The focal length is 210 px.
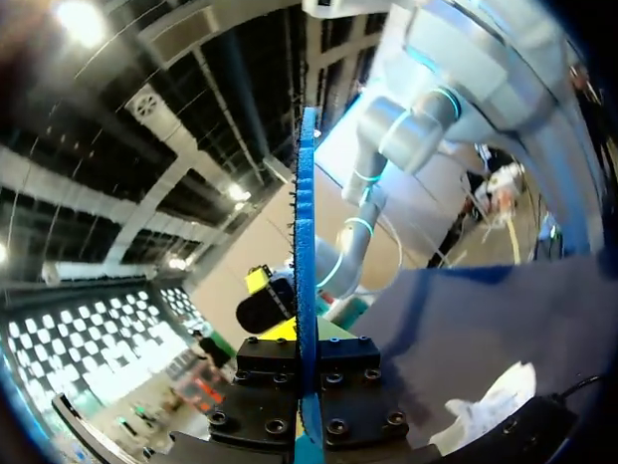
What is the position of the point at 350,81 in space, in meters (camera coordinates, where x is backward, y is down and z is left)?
(-5.408, -4.855, -1.339)

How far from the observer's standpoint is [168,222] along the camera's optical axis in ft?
15.41

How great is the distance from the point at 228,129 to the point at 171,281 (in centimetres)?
593.5

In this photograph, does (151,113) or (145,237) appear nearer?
(151,113)

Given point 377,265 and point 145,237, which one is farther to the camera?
point 145,237

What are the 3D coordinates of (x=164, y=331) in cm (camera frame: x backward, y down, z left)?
(-543.0, 339.6, 500.8)

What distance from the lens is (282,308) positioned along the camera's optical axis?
32.1 centimetres

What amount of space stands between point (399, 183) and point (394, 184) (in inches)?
2.87

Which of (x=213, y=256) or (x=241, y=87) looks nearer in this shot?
(x=241, y=87)

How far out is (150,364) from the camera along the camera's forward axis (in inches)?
161.73

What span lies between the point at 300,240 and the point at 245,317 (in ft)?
1.00

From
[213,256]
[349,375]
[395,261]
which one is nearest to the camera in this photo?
[349,375]

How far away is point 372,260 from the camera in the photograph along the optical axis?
87.26 inches

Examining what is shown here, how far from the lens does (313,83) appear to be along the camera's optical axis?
464.8cm

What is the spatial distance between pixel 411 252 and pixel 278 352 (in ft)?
7.95

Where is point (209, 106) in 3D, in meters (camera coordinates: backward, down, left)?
(-3.496, -2.666, 2.086)

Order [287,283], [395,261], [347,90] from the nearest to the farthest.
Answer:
[287,283]
[395,261]
[347,90]

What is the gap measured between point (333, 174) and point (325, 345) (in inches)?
82.81

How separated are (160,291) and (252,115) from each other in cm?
678.6

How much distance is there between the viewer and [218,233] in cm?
684.6

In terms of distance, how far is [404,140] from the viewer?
35.3cm

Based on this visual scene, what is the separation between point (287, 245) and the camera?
7.671ft

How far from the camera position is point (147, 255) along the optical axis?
5220mm
